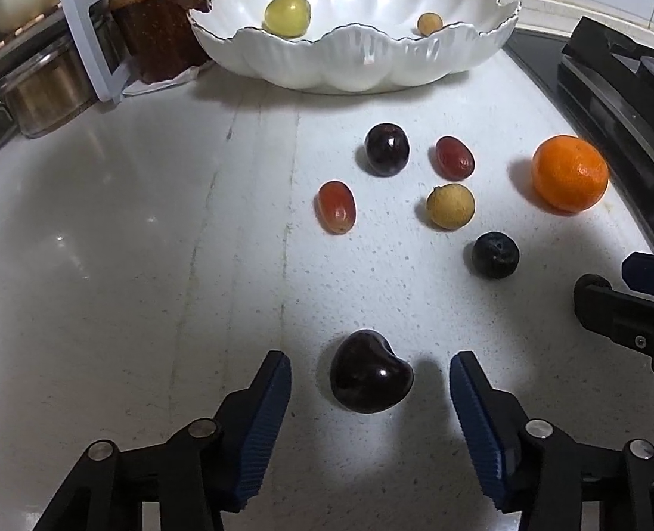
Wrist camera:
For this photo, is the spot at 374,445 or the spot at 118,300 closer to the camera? spot at 374,445
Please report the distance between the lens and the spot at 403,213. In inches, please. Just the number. 7
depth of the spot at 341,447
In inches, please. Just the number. 5
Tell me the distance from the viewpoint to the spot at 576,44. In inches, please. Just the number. 10
